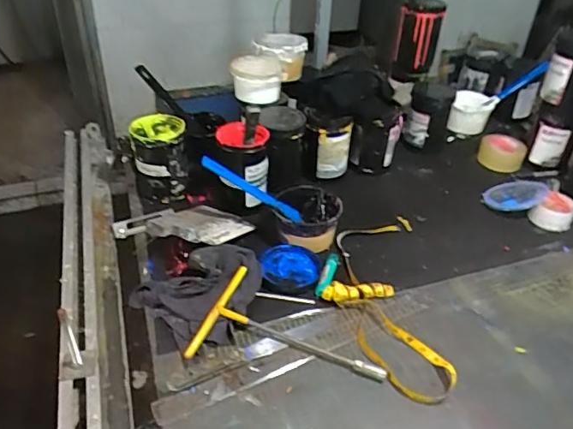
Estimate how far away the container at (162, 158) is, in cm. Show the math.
Edges: (158, 112), (162, 204)
Physical span ≈ 19.1 cm
Span in pixels = √((162 - 158)² + (204 - 112)²) = 92 px
Focal length ≈ 500 px
Depth = focal length × physical span / span in pixels = 500 × 19.1 / 92 = 103.8 cm
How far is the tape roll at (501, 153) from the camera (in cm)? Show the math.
Edges: (477, 152), (527, 152)
Physical span ≈ 12.7 cm
Span in pixels = 527 - 477 = 50 px
Depth = focal length × physical span / span in pixels = 500 × 12.7 / 50 = 127.0 cm
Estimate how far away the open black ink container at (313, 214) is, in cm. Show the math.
Edges: (272, 209), (337, 228)
Physical span ≈ 13.5 cm
Span in pixels = √((337 - 272)² + (228 - 209)²) = 68 px
Depth = focal length × physical span / span in pixels = 500 × 13.5 / 68 = 99.3 cm
